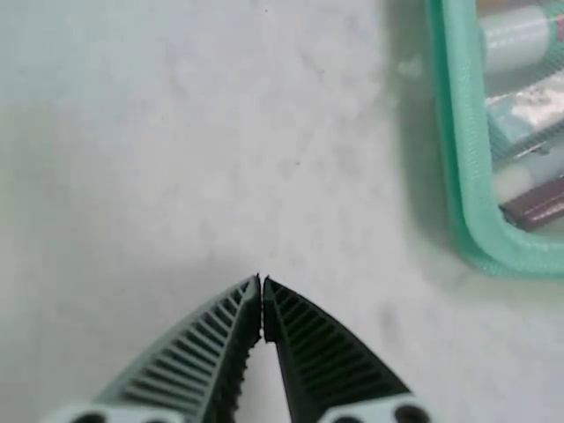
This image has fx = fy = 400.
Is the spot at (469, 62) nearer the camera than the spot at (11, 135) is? yep
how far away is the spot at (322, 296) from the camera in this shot 169mm
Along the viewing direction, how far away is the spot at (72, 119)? 188mm
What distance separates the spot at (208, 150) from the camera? 183mm
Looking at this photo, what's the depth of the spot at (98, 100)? 189mm
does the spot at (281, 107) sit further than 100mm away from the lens yep
